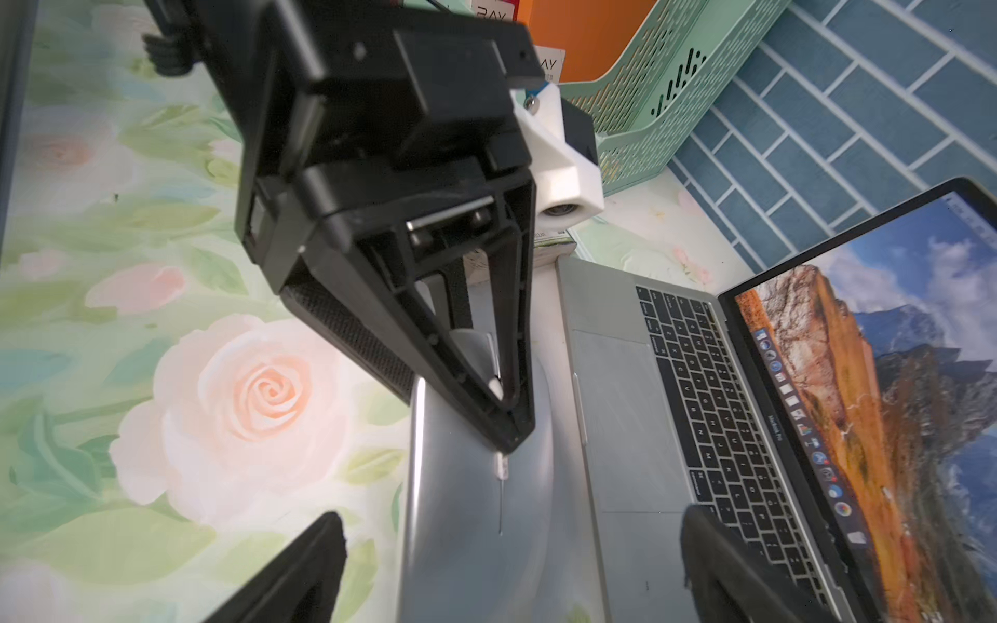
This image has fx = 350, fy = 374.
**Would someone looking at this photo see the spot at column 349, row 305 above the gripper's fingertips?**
Yes.

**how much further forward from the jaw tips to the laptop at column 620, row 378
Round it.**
19 centimetres.

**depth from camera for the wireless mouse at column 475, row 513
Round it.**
11 centimetres.

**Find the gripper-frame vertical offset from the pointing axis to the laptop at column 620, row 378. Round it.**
Down by 9 centimetres.

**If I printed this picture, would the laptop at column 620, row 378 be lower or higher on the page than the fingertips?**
Higher.

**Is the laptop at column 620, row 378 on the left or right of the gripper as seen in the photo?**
Right.

